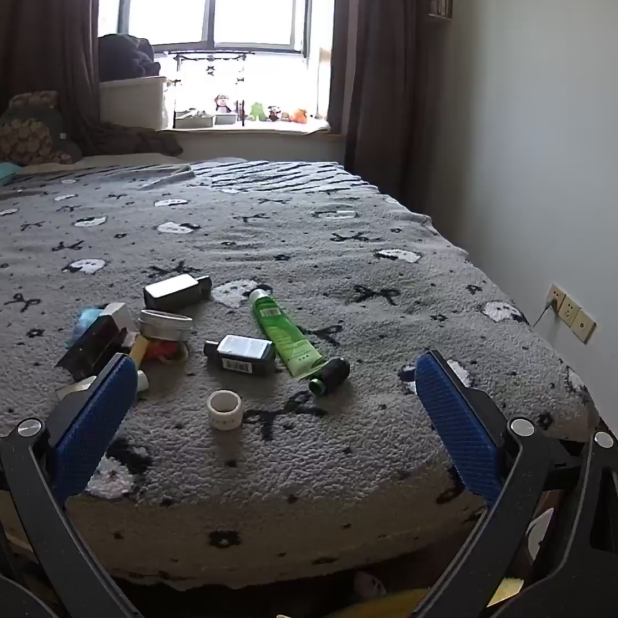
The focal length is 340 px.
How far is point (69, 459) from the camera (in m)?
0.063
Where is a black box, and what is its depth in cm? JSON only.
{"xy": [176, 292], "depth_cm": 47.8}
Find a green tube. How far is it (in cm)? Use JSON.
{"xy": [282, 335], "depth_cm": 42.9}
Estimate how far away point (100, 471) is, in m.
0.243
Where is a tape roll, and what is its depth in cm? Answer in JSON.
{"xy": [224, 410], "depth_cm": 31.6}
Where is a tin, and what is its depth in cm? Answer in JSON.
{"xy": [165, 326], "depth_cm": 38.5}
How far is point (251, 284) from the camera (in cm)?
55.6
